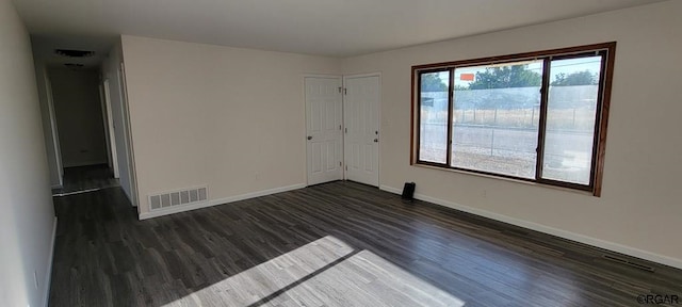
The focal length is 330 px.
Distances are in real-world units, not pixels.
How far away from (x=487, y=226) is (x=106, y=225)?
15.8 ft

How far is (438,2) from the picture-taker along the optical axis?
2.86 meters

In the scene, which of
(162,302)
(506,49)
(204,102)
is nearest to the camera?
(162,302)

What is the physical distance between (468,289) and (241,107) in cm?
399

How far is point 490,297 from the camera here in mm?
2561

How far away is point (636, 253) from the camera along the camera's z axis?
3205 mm

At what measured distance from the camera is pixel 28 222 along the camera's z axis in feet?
7.62

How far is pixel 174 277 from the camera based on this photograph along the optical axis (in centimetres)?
290

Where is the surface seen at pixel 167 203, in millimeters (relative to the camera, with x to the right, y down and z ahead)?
(-2409, 689, 4582)

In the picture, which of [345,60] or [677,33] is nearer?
[677,33]

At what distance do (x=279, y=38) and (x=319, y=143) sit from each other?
2316 mm

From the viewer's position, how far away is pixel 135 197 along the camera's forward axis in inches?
191

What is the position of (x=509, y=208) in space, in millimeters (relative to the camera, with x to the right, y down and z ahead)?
(2116, 687, 4125)

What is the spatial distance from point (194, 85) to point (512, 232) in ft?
14.8

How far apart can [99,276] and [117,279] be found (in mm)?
209

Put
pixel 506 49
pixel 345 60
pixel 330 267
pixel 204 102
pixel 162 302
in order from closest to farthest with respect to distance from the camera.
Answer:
pixel 162 302
pixel 330 267
pixel 506 49
pixel 204 102
pixel 345 60

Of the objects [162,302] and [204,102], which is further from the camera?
[204,102]

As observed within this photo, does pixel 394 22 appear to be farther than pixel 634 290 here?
Yes

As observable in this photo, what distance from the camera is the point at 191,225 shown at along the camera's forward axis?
4184 millimetres

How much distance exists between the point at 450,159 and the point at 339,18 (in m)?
2.65

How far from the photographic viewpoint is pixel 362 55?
19.1ft

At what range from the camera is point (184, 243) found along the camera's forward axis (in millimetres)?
3621

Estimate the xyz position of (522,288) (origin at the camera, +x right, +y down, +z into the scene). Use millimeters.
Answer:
(1481, 1098, 2684)
